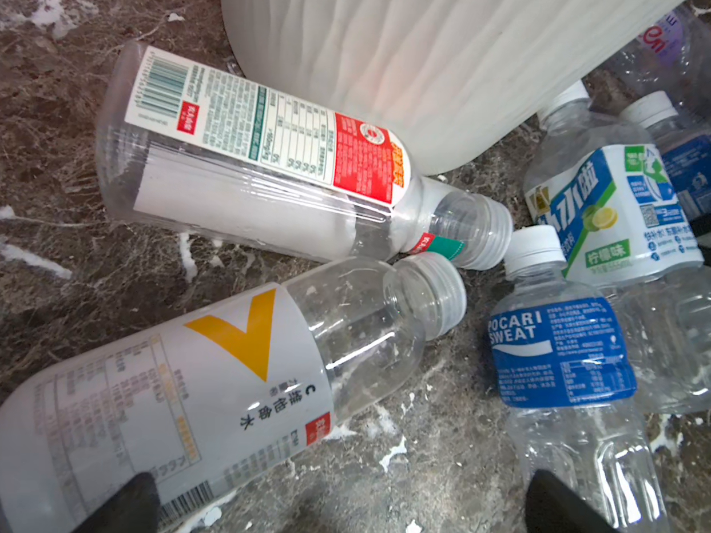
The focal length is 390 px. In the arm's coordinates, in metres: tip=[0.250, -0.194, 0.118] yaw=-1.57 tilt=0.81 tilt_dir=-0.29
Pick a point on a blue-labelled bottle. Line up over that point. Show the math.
Blue-labelled bottle: pixel (553, 330)
Spot straight below the gripper: (293, 462)
Gap right in the picture: about 0.125 m
Gap up in the picture: about 0.050 m
Picture right, in the arm's axes = (cos(yaw), sin(yaw)) = (cos(-1.57), sin(-1.57)) = (0.001, -1.000)
Picture up, in the arm's axes = (-sin(yaw), cos(yaw)) = (1.000, 0.001)
Move = gap right * picture right + gap up * picture up = 0.125 * (0.001, -1.000) + 0.050 * (1.000, 0.001) = (0.050, -0.125) m
Goal = tip + move = (0.250, -0.194) + (0.050, -0.125) = (0.300, -0.319) m
Length of the move = sqrt(0.050^2 + (-0.125)^2) = 0.135 m
Lined up before the move (within 0.02 m)? 0.135 >= 0.02, so no
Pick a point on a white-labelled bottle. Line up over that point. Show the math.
White-labelled bottle: pixel (203, 399)
Spot straight below the gripper: (293, 462)
Gap right in the picture: about -0.033 m
Gap up in the picture: about 0.021 m
Picture right, in the arm's axes = (cos(yaw), sin(yaw)) = (cos(-1.57), sin(-1.57)) = (0.001, -1.000)
Picture up, in the arm's axes = (-sin(yaw), cos(yaw)) = (1.000, 0.001)
Move = gap right * picture right + gap up * picture up = -0.033 * (0.001, -1.000) + 0.021 * (1.000, 0.001) = (0.021, 0.033) m
Goal = tip + move = (0.250, -0.194) + (0.021, 0.033) = (0.271, -0.161) m
Length of the move = sqrt(0.021^2 + 0.033^2) = 0.039 m
Lined up before the move (within 0.02 m)? 0.039 >= 0.02, so no
